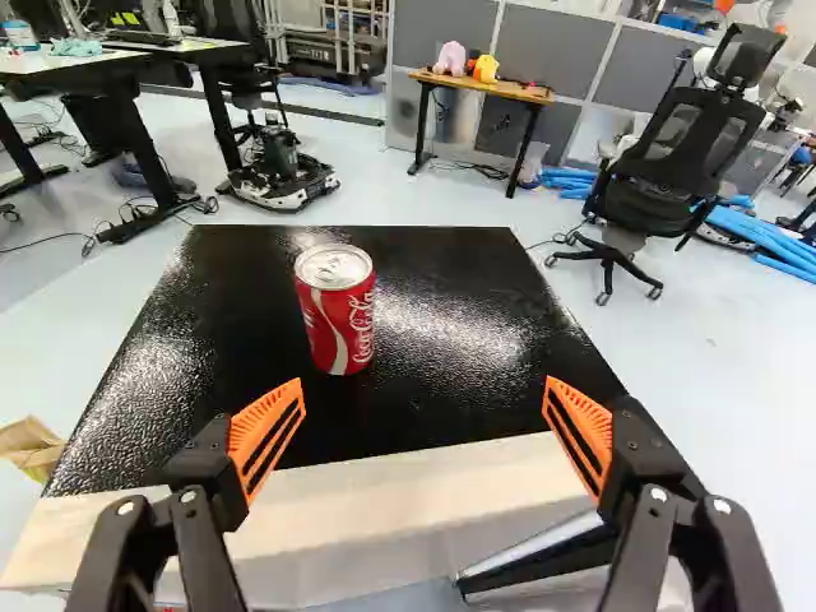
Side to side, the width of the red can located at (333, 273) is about six centimetres.
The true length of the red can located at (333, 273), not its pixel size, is eleven centimetres.
